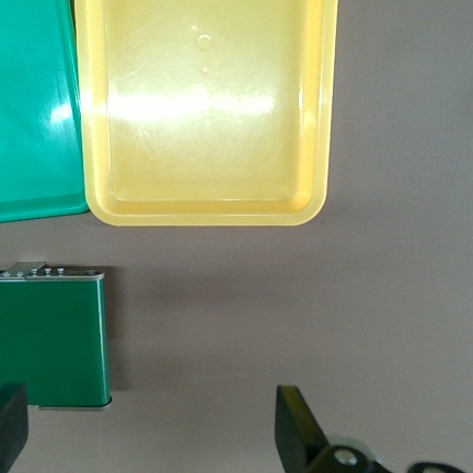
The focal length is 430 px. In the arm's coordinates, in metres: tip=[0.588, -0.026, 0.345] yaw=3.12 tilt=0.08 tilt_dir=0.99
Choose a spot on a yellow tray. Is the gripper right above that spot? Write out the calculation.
Yellow tray: at (204, 97)
Spot straight below the gripper: (185, 237)
Error right in the picture ≈ 0.023 m
Error up in the picture ≈ 0.159 m
Picture right, in the arm's axes = (cos(yaw), sin(yaw)) = (cos(3.12), sin(3.12)) = (-1.000, 0.022)
Picture up, in the arm's axes = (-sin(yaw), cos(yaw)) = (-0.022, -1.000)
Move = error right × picture right + error up × picture up = 0.023 × (-1.000, 0.022) + 0.159 × (-0.022, -1.000) = (-0.026, -0.158) m
New position = tip + move = (0.588, -0.026) + (-0.026, -0.158) = (0.562, -0.184) m
Length of the move = √((-0.026)² + (-0.158)²) = 0.160 m
Lined up (within 0.02 m)? 0.160 ≥ 0.02, so no
